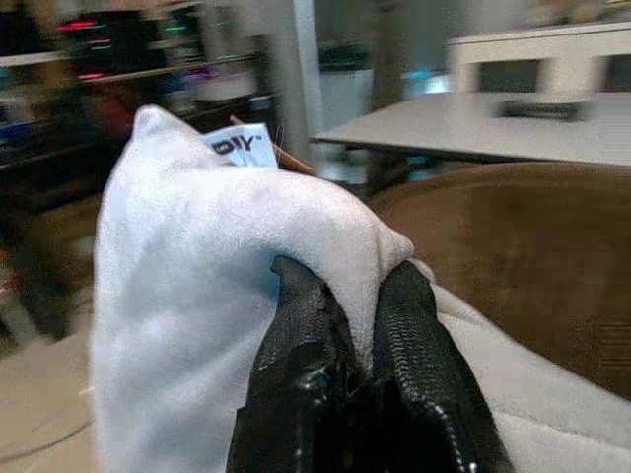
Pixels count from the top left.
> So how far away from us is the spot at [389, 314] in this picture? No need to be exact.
3 inches
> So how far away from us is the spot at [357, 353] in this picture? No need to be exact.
3 inches
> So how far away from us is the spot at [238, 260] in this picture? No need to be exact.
4 inches
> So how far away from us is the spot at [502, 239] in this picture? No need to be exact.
26 inches
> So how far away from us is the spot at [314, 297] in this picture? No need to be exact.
3 inches
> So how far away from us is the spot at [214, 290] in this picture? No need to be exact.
4 inches
